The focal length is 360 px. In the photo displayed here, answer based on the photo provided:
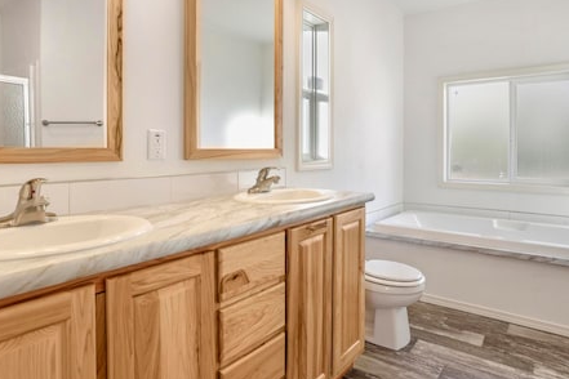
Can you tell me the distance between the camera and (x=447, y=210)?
355cm

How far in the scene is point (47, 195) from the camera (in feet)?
3.88

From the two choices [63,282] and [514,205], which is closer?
[63,282]

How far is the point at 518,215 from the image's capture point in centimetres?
321

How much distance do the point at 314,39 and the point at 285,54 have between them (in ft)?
1.19

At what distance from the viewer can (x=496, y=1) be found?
3.15 metres

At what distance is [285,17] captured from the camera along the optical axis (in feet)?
6.84

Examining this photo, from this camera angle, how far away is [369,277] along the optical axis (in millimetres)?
2090

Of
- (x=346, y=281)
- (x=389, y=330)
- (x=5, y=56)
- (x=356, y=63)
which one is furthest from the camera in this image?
(x=356, y=63)

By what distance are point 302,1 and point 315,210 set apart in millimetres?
1453

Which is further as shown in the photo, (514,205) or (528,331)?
(514,205)

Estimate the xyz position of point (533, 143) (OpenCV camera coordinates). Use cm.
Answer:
(226, -42, 321)

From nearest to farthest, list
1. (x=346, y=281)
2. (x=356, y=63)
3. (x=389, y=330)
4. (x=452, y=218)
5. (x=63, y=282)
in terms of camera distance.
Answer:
(x=63, y=282) < (x=346, y=281) < (x=389, y=330) < (x=356, y=63) < (x=452, y=218)

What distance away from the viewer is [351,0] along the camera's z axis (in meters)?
2.71

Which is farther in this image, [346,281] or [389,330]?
[389,330]

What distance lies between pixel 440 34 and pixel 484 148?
1206 mm

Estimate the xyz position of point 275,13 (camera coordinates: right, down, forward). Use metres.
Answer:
(-0.05, -1.00, 1.99)

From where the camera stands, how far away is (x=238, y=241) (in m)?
1.15

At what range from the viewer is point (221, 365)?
3.73 ft

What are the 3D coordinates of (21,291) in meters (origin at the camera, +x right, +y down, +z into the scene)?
(-0.48, 0.18, 0.68)

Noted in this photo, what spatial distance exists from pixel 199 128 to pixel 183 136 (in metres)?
0.09

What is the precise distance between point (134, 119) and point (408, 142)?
2996 millimetres

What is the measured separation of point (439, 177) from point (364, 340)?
82.9 inches
